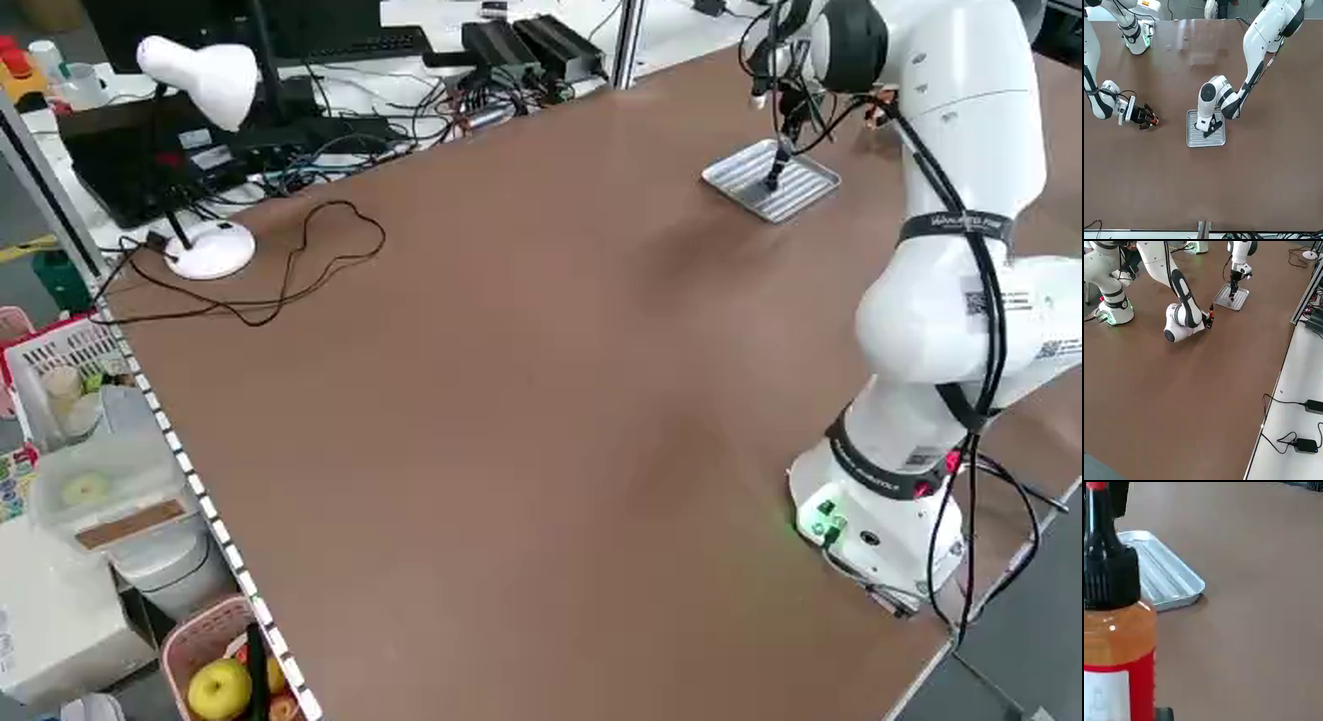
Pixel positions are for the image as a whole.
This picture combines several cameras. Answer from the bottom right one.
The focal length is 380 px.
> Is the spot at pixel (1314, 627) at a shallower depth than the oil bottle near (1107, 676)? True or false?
False.
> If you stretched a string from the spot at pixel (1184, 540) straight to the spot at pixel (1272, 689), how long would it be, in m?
0.343
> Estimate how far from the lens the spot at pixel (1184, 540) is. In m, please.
0.566
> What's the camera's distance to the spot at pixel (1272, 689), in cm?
26.6
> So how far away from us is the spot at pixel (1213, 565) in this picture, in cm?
47.1
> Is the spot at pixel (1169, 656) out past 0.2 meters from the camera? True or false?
True.
